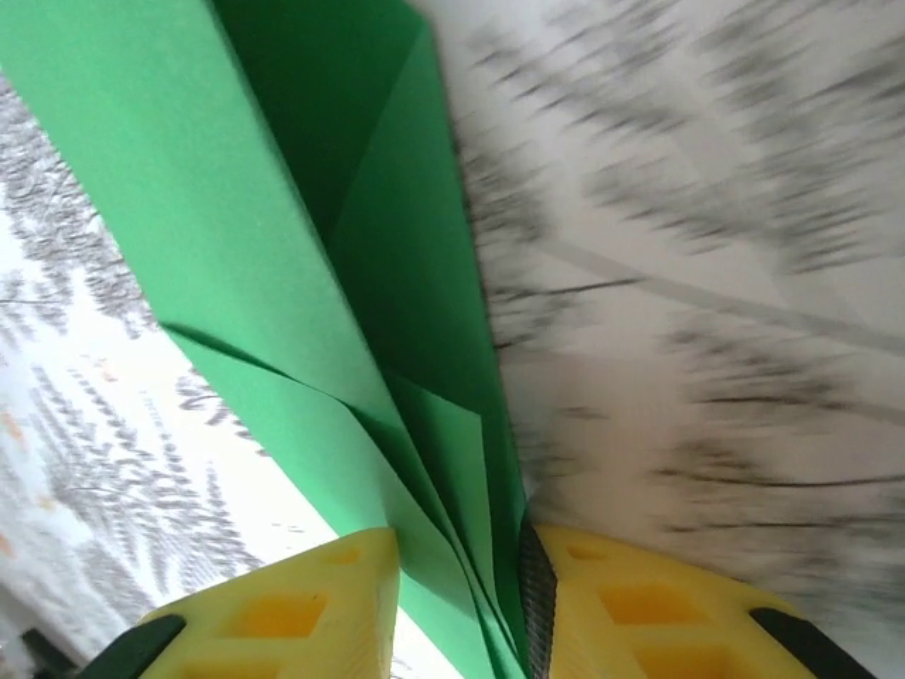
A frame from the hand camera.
In which lateral direction, left or right, does the paper at (283, 212) sit relative to the gripper? Use a full sentence.
In this image, the paper at (283, 212) sits on the gripper's left.

Along the approach direction, how far is the paper at (283, 212) past the fingertips? Use a full sentence.
The approach depth from the fingertips to the paper at (283, 212) is about 6 mm.

how about the paper at (283, 212), up or down from the gripper's centerline in the gripper cam? Use a full sentence.
From the wrist cam's viewpoint, getting the tool on the paper at (283, 212) means going up.

